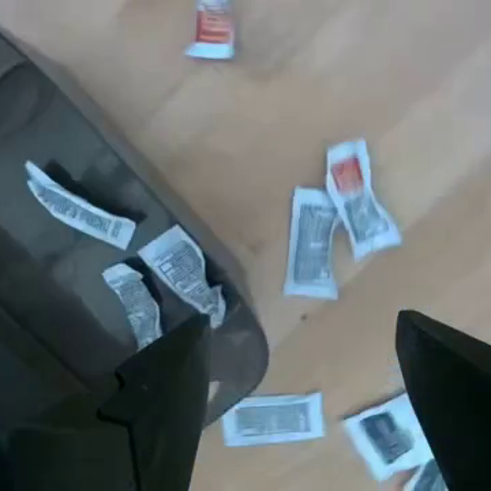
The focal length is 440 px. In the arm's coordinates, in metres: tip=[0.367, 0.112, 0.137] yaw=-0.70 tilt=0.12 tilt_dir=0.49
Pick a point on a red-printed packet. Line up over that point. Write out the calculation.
Red-printed packet: pixel (212, 47)
Spot straight below the gripper: (268, 224)
Error right in the image ≈ -0.028 m
Error up in the image ≈ 0.091 m
Image right, in the arm's axes = (cos(yaw), sin(yaw)) = (cos(-0.70), sin(-0.70)) = (0.765, -0.644)
Image up, in the arm's axes = (-sin(yaw), cos(yaw)) = (0.644, 0.765)
Move = error right × image right + error up × image up = -0.028 × (0.765, -0.644) + 0.091 × (0.644, 0.765) = (0.037, 0.088) m
Target = tip + move = (0.367, 0.112) + (0.037, 0.088) = (0.404, 0.200) m
Length of the move = √(0.037² + 0.088²) = 0.095 m
Lined up to begin with (within 0.02 m)? 0.095 ≥ 0.02, so no
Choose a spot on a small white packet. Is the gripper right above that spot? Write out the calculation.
Small white packet: pixel (373, 231)
Spot straight below the gripper: (268, 224)
Error right in the image ≈ 0.058 m
Error up in the image ≈ -0.004 m
Image right, in the arm's axes = (cos(yaw), sin(yaw)) = (cos(-0.70), sin(-0.70)) = (0.765, -0.644)
Image up, in the arm's axes = (-sin(yaw), cos(yaw)) = (0.644, 0.765)
Move = error right × image right + error up × image up = 0.058 × (0.765, -0.644) + (-0.004) × (0.644, 0.765) = (0.042, -0.040) m
Target = tip + move = (0.367, 0.112) + (0.042, -0.040) = (0.409, 0.072) m
Length of the move = √(0.042² + (-0.040)²) = 0.058 m
Lined up (within 0.02 m)? 0.058 ≥ 0.02, so no
